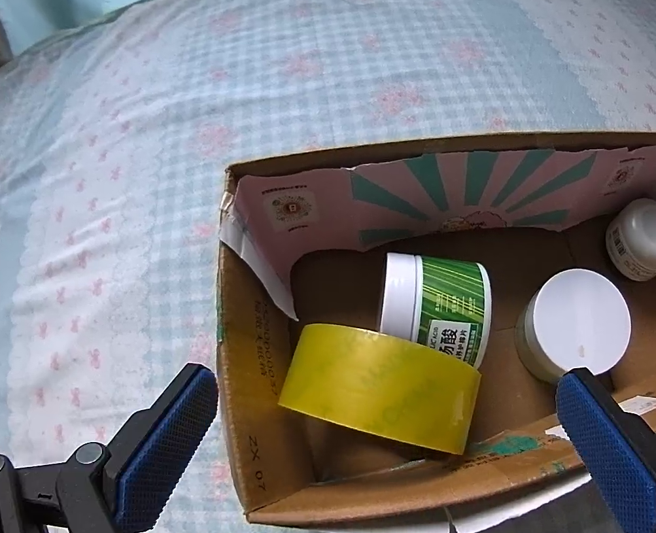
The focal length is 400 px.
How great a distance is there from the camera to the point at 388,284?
0.20m

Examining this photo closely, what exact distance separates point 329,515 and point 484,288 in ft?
0.43

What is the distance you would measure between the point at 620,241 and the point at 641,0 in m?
0.52

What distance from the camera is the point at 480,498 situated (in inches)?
5.22

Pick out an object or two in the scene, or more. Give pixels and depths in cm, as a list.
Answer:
- flat white lid (579, 329): 20.1 cm
- small white bottle (644, 237): 21.1 cm
- open cardboard box (271, 352): 21.4 cm
- yellow tape roll (382, 388): 15.7 cm

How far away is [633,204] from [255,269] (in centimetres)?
25.6

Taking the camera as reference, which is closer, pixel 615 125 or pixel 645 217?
pixel 645 217

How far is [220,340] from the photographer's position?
0.543 ft

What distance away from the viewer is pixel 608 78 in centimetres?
32.2

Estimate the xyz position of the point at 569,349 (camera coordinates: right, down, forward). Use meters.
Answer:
(0.137, 0.049, 0.198)

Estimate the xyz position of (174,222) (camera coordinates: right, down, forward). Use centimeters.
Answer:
(-12.8, -3.6, 31.6)

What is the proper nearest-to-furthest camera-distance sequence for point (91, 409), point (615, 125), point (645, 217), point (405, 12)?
point (645, 217) < point (91, 409) < point (615, 125) < point (405, 12)

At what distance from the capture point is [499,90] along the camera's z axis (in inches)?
12.87

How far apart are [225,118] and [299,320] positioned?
21.3 cm

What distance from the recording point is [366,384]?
15.8 cm

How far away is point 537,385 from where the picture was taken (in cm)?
22.6

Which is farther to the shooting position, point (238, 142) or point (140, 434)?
point (238, 142)

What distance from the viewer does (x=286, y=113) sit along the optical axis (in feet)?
1.14
